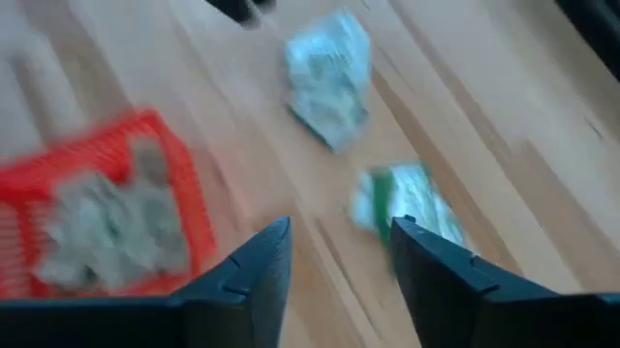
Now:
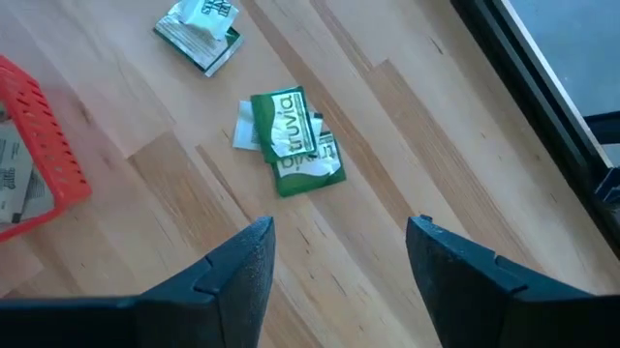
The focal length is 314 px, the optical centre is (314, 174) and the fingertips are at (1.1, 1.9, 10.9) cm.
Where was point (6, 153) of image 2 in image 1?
[162, 214]
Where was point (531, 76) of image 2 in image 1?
out of view
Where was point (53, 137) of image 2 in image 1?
[196, 201]
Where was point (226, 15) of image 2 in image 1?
[354, 97]
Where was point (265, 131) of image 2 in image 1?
[384, 209]
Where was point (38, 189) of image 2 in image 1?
[179, 247]
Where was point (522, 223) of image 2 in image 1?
out of view
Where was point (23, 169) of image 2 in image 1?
[171, 229]
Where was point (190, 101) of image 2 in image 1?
[314, 173]
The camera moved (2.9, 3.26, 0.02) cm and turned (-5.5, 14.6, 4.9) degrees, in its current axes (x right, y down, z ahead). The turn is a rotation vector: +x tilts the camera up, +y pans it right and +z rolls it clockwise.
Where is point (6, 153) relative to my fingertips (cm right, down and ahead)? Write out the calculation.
Match in image 1: (162, 214)
Lens distortion: small
With the camera's turn undone = (162, 214) rotated by (5.5, -14.6, -4.9) degrees = (53, 207)
Parallax in y = 207 - 153 = 54 px
Pixels from centre = 207 - 174 = 33 px
Depth = (focal length * move down - pixels from centre * move ahead) / parallax = (314 * 3.26 - 33 * 0.02) / 54 = (1023.64 - 0.66) / 54 = 1022.98 / 54 = 18.9 cm
Right of the camera ≈ -18.8 cm
Down from the camera ≈ -1.3 cm
Offset = (right, down, depth) - fingertips = (-18.8, -1.3, 18.9) - (1.1, 1.9, 10.9) = (-19.9, -3.2, 8.0) cm
Between the fingers? no
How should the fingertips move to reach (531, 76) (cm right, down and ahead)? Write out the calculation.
Match in image 1: out of view, so can't triangulate
Estimated depth ≈ 24.5 cm
Right of the camera ≈ 17.2 cm
Down from the camera ≈ -7.8 cm
Offset = (right, down, depth) - fingertips = (17.2, -7.8, 24.5) - (1.1, 1.9, 10.9) = (16.1, -9.7, 13.6) cm
Between the fingers? no
